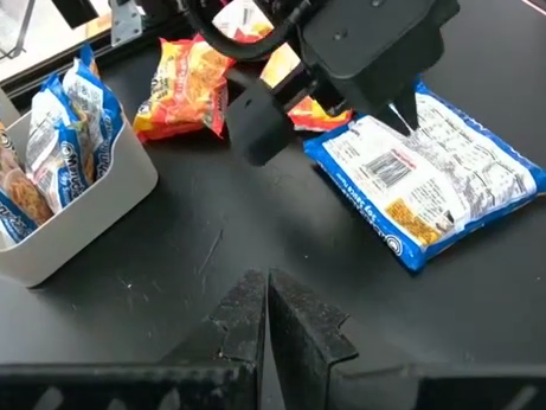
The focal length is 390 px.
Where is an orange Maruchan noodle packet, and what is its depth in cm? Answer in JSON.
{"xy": [184, 107], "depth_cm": 39.8}
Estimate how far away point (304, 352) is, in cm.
6.8
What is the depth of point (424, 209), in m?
0.263
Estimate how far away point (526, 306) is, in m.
0.234
